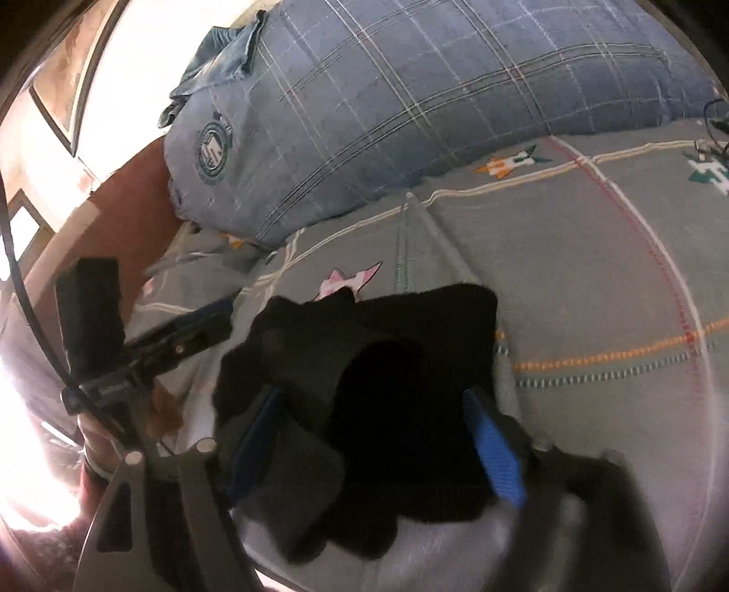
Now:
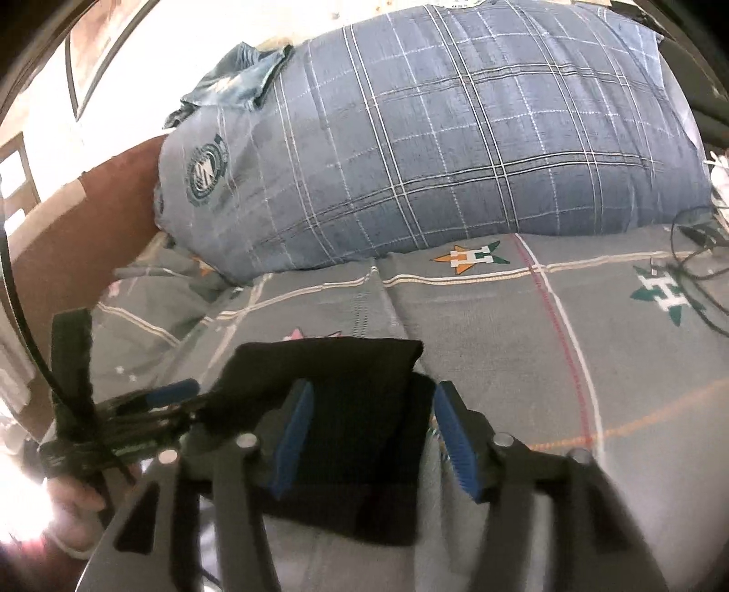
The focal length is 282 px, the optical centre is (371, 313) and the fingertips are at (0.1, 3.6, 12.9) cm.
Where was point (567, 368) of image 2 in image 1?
[647, 255]
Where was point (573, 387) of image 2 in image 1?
[661, 276]
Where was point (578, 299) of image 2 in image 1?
[637, 184]
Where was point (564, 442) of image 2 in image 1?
[667, 342]
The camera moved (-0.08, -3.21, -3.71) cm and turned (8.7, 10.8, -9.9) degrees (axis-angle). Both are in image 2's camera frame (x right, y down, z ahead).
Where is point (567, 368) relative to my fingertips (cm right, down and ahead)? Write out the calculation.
In image 1: (647, 255)
Lens distortion: too large to triangulate
Estimated depth ≈ 17.9 cm
Right of the camera ≈ 15.4 cm
Down from the camera ≈ 4.3 cm
From the fingertips = (right, down, depth) - fingertips = (15.4, 4.3, 17.9) - (0.1, 3.6, 12.9) = (15.3, 0.7, 5.0) cm
Would closing now pinch that exact spot? no
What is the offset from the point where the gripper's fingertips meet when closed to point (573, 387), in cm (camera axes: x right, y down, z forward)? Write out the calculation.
In image 1: (661, 276)
Lens distortion: too large to triangulate
Estimated depth ≈ 16.6 cm
Right of the camera ≈ 15.2 cm
Down from the camera ≈ 5.6 cm
From the fingertips = (right, down, depth) - fingertips = (15.2, 5.6, 16.6) - (0.1, 3.6, 12.9) = (15.1, 2.0, 3.7) cm
Would closing now pinch that exact spot? no
